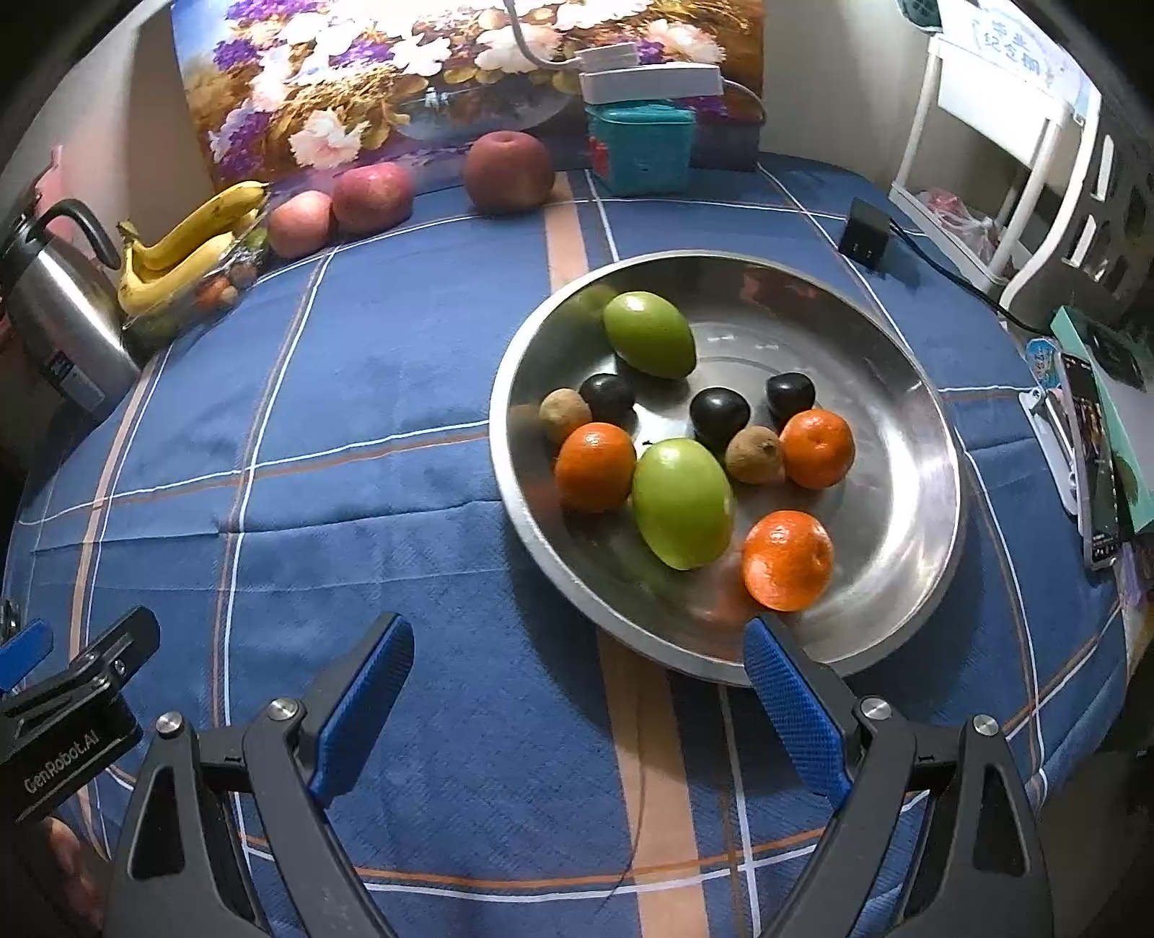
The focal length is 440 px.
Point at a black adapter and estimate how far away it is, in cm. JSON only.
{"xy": [867, 226], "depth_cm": 25.1}
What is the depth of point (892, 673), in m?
0.151
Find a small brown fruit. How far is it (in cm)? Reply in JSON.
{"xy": [755, 460], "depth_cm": 18.1}
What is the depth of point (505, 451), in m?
0.175
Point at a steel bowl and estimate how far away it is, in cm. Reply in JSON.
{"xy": [759, 317], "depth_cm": 23.9}
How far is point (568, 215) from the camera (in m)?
0.307
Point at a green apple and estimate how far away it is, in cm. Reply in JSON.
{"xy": [683, 496], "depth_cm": 15.9}
